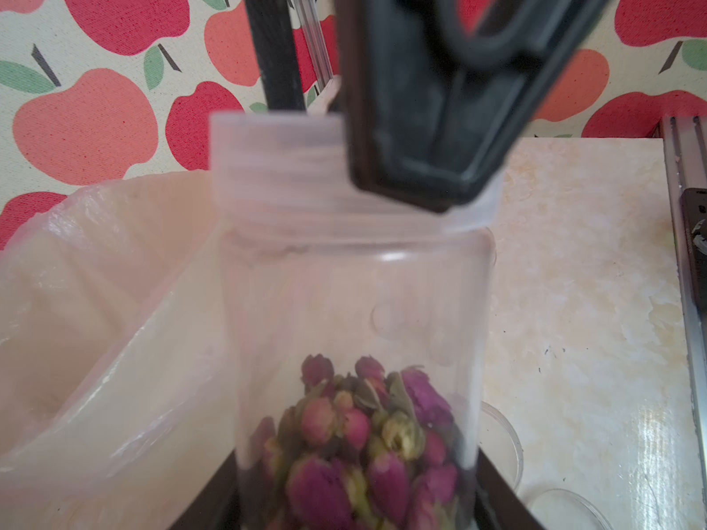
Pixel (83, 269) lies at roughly 277 mm from the camera.
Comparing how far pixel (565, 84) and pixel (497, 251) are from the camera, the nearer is pixel (497, 251).
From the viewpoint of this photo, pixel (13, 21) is 375 mm away.
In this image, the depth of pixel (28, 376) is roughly 232 mm.
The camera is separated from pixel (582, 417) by 296 mm.
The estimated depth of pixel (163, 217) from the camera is 296 mm.
